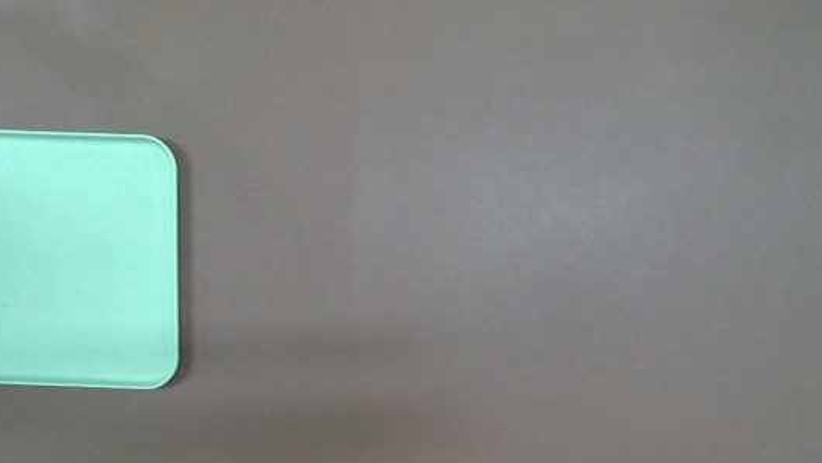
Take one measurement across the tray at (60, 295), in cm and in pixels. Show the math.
Actual span ≈ 26.6 cm
Opposite edges: (59, 133), (59, 385)
Span in pixels = 385 - 133 = 252 px
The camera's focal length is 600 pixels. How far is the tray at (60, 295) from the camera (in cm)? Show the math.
Distance = focal length · actual span / span in pixels = 600 · 26.6 / 252 = 63.3 cm
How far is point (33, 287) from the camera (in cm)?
63.0
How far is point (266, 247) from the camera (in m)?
0.626
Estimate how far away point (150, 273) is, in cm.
62.8
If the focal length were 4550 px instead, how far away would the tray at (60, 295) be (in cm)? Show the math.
Distance = focal length · actual span / span in pixels = 4550 · 26.6 / 252 = 480.3 cm
